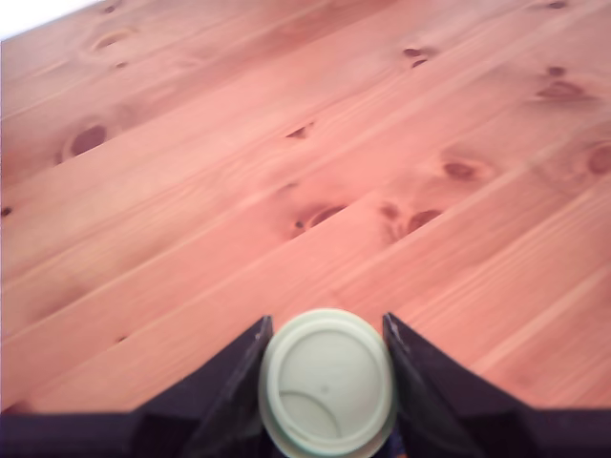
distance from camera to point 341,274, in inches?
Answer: It's 11.9 inches away.
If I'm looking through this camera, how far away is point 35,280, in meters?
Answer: Point 35,280 sits about 0.323 meters away.
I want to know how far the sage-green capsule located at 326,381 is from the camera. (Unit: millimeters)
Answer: Estimated at 107 millimeters.
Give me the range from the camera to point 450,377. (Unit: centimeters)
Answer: That's 8.7 centimeters.
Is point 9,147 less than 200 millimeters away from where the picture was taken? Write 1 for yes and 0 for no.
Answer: 0
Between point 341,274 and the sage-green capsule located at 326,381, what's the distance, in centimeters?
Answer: Somewhere around 19.7 centimeters.
